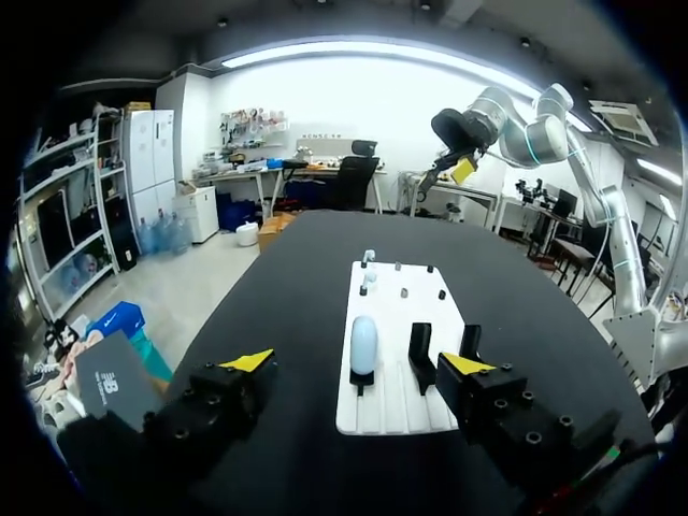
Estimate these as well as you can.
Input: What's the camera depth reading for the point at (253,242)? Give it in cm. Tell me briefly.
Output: Roughly 223 cm.
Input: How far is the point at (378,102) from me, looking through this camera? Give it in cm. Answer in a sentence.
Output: It's 241 cm away.
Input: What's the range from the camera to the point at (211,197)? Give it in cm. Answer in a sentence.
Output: It's about 222 cm away.
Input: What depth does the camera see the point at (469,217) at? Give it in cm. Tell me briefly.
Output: Maybe 299 cm.
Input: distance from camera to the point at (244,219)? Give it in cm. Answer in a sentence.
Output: I'd estimate 251 cm.
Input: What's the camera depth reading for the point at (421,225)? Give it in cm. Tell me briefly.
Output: Roughly 66 cm.
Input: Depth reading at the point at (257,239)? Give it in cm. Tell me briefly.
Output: Maybe 226 cm.
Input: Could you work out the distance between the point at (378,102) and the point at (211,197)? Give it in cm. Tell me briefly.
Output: Looks like 247 cm.
